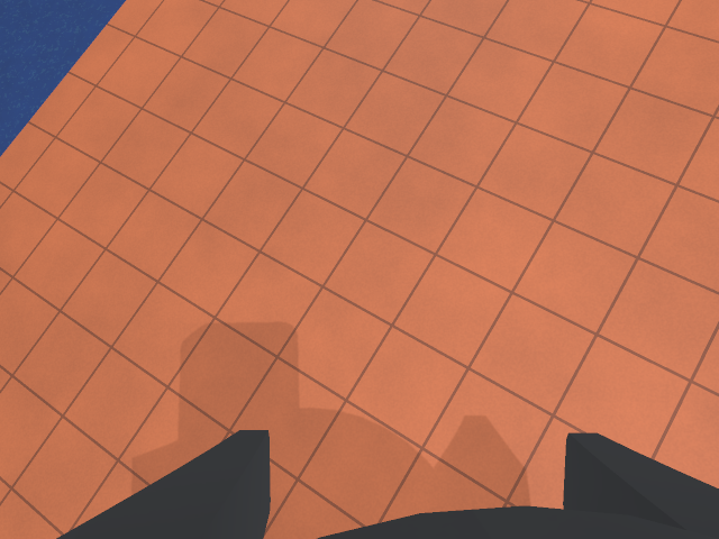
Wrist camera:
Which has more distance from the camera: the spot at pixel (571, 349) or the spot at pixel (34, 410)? spot at pixel (34, 410)
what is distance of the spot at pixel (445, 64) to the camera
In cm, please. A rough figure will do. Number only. 26
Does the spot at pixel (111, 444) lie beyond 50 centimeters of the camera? No.
